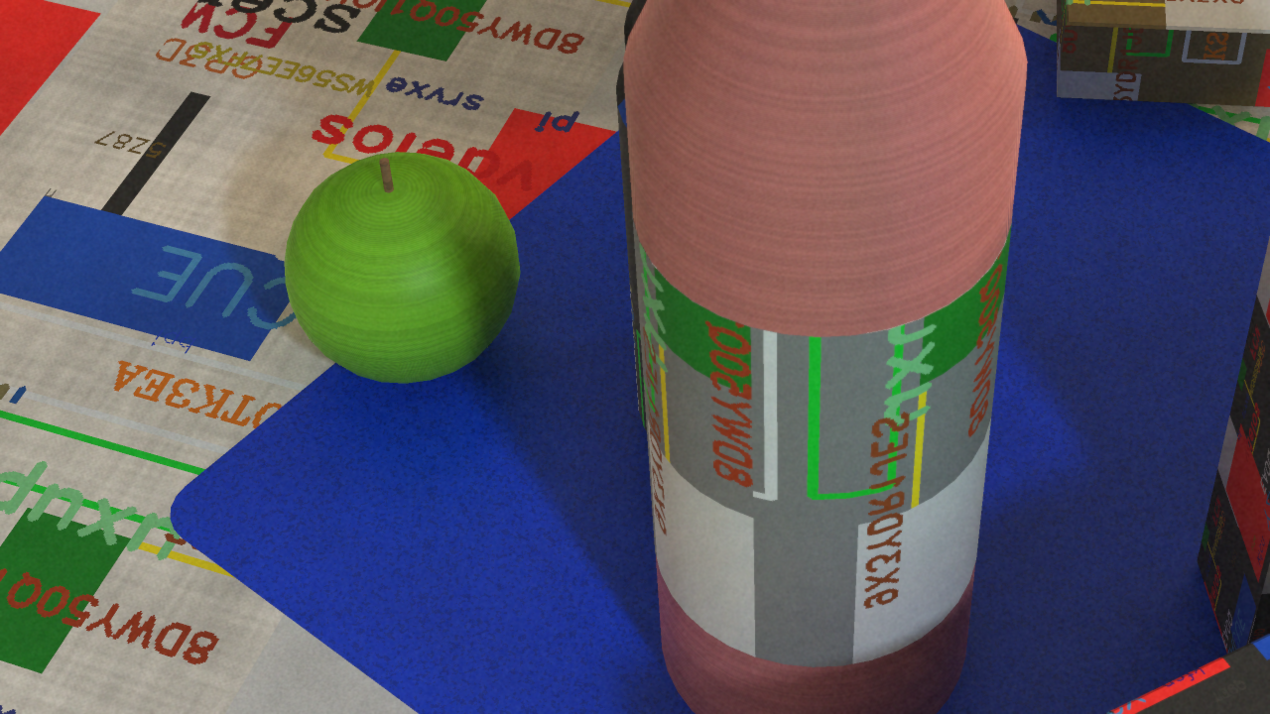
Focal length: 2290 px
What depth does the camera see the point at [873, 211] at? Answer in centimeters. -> 41.0
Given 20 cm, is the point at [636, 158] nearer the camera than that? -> No.
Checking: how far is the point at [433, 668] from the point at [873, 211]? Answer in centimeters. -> 21.0
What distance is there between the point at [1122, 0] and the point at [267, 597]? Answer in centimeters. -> 30.7
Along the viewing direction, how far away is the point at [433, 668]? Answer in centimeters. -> 56.8
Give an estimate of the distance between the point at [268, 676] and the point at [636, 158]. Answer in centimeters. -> 20.0
